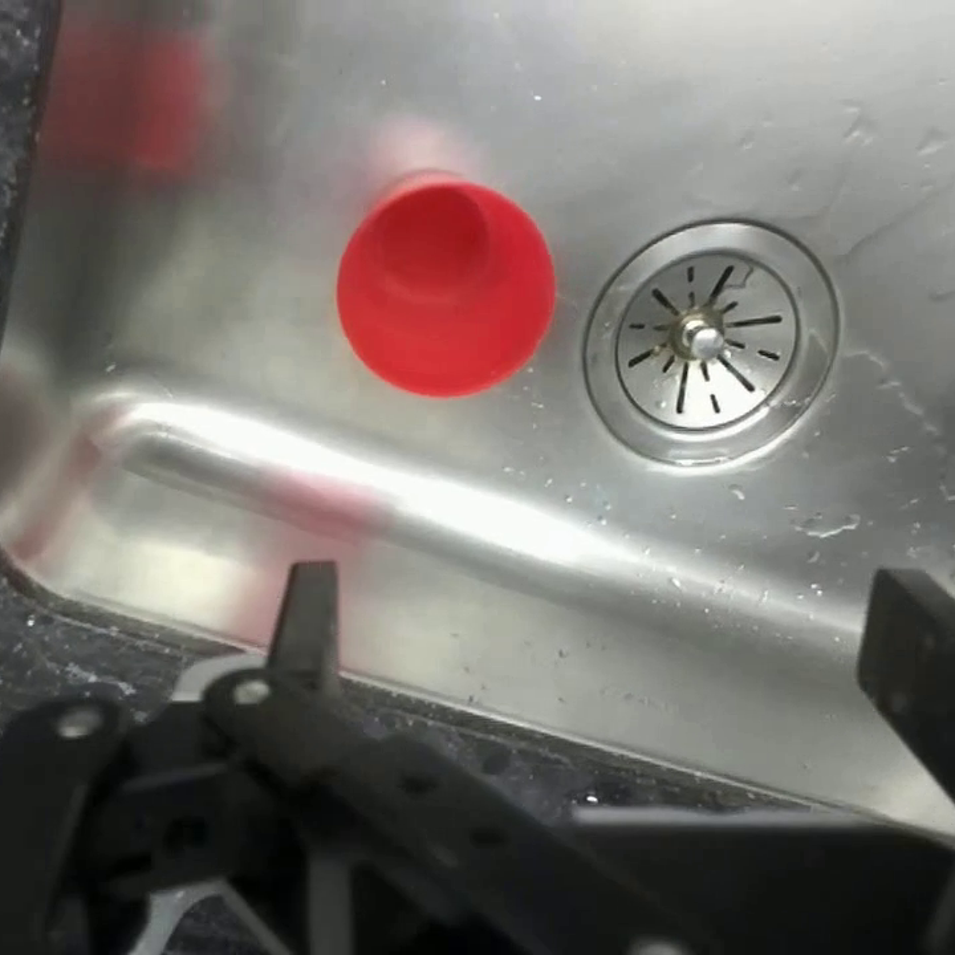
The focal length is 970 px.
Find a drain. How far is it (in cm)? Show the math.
Location: (712, 333)
Opposite edges: (588, 342), (836, 342)
Span in the image = 836 - 588 = 248 px
Real span ≈ 11.0 cm
Distance = focal length * real span / span in the image = 970 * 11.0 / 248 = 43.0 cm
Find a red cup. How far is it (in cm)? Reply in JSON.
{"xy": [447, 280], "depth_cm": 41.8}
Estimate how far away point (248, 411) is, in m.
0.436
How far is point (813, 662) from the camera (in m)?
0.483
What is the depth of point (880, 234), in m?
0.411
